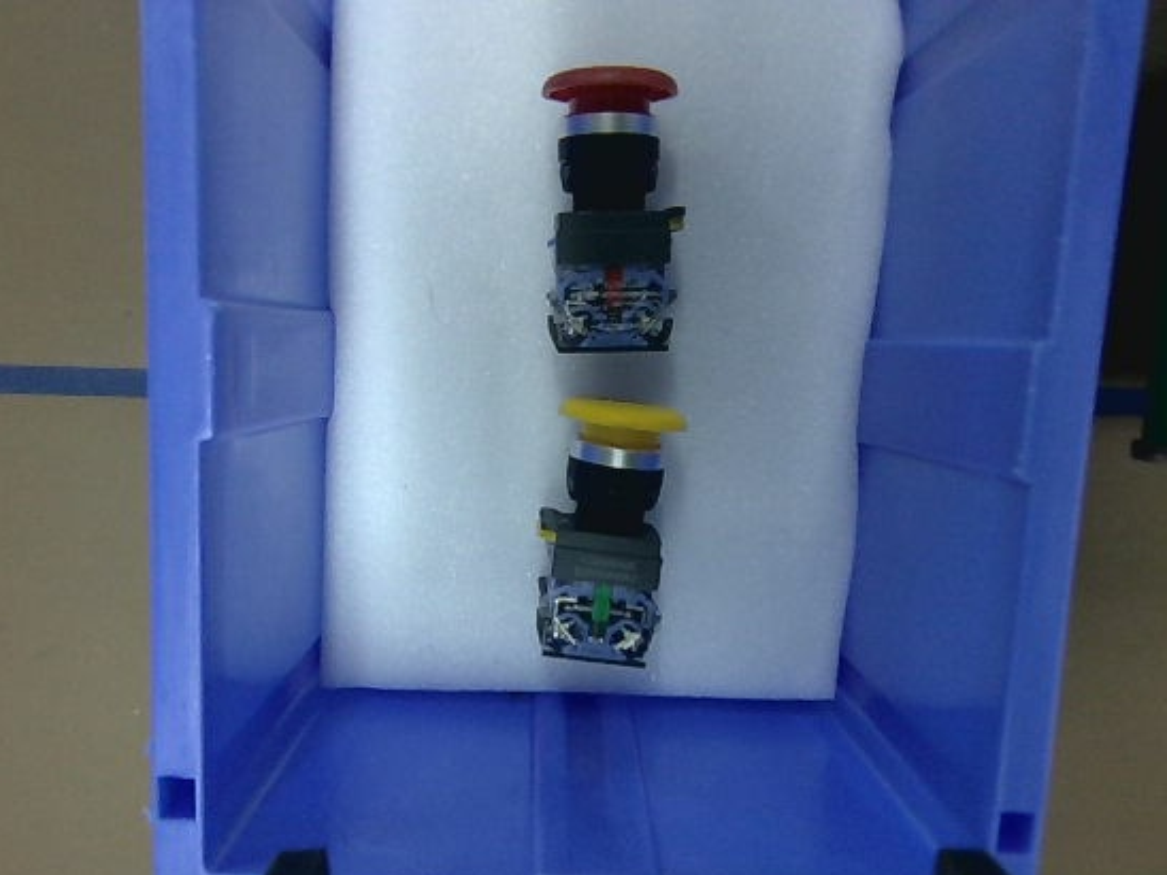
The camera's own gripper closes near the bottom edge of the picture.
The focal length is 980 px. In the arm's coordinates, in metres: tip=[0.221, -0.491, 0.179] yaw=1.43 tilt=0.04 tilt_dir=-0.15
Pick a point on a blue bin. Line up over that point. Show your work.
Blue bin: at (537, 814)
Going straight down, the gripper lands at: (606, 644)
Error right in the image ≈ -0.020 m
Error up in the image ≈ -0.035 m
Image right, in the arm's axes = (cos(yaw), sin(yaw)) = (cos(1.43), sin(1.43)) = (0.140, 0.990)
Image up, in the arm's axes = (-sin(yaw), cos(yaw)) = (-0.990, 0.140)
Move = error right * image right + error up * image up = -0.020 * (0.140, 0.990) + (-0.035) * (-0.990, 0.140) = (0.032, -0.025) m
Goal = tip + move = (0.221, -0.491) + (0.032, -0.025) = (0.253, -0.516) m
Length of the move = sqrt(0.032^2 + (-0.025)^2) = 0.041 m
Lined up before the move (within 0.02 m)? 0.041 >= 0.02, so no
